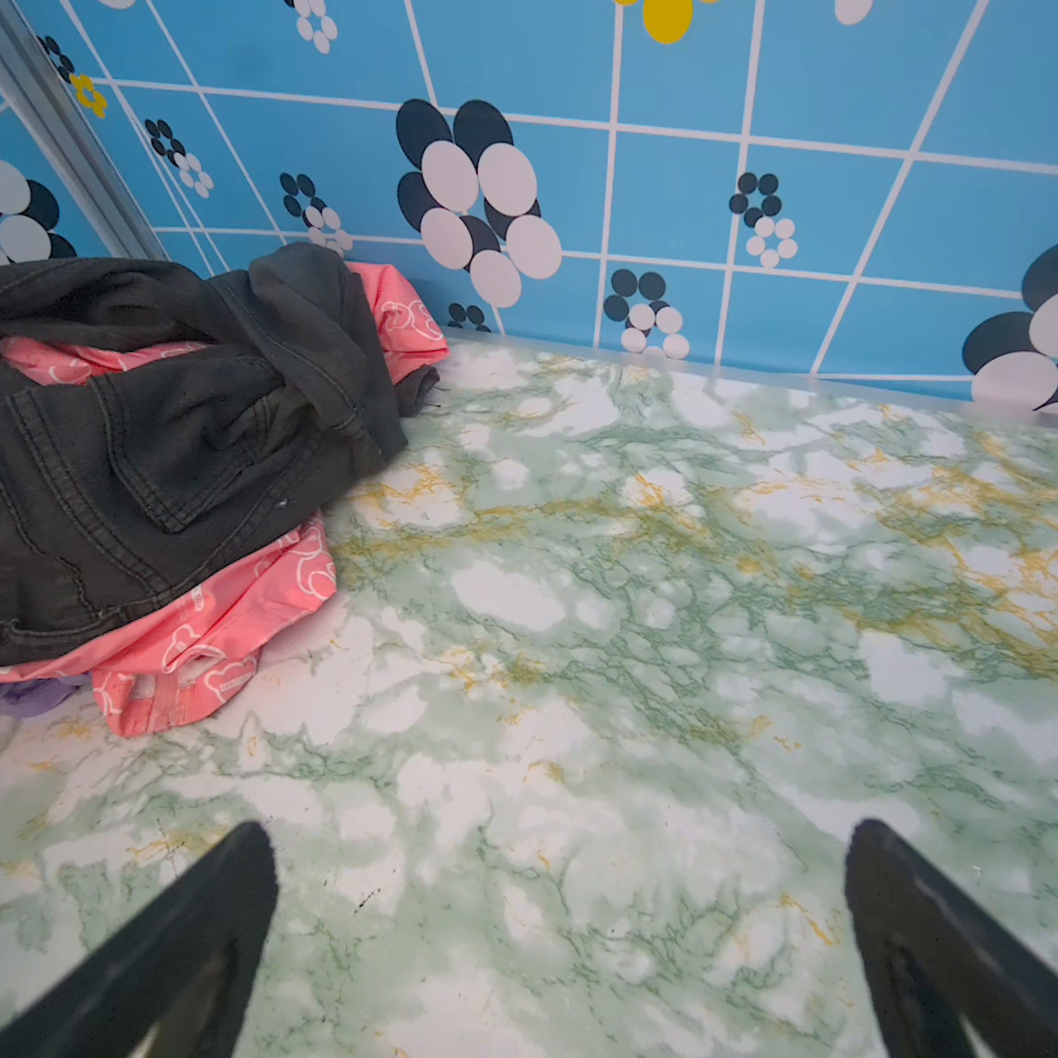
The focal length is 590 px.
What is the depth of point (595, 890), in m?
0.29
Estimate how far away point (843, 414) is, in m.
0.47
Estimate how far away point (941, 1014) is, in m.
0.08
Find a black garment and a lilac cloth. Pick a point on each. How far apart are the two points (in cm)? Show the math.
Black garment: at (90, 494), depth ≈ 33.7 cm
Lilac cloth: at (26, 699), depth ≈ 37.6 cm
Gap in the image plane ≈ 14.1 cm
Depth gap = 37.6 − 33.7 = 3.9 cm
Distance = √(gap in the image plane² + depth gap²) = √(14.1² + 3.9²) = 14.6 cm
